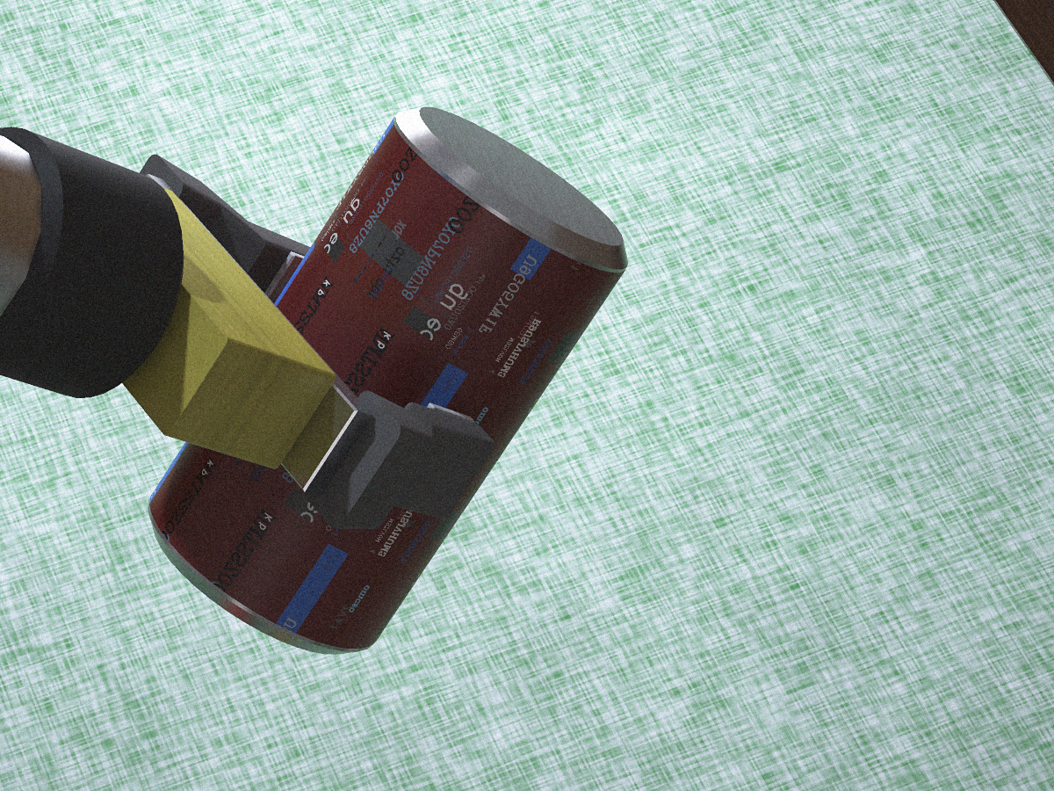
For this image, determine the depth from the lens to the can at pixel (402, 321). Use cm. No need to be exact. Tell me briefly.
75 cm.

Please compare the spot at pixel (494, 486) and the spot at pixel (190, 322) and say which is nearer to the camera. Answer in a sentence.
Pretty sure it's the spot at pixel (190, 322).

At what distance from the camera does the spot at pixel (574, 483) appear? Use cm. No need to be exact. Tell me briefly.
118 cm from the camera.

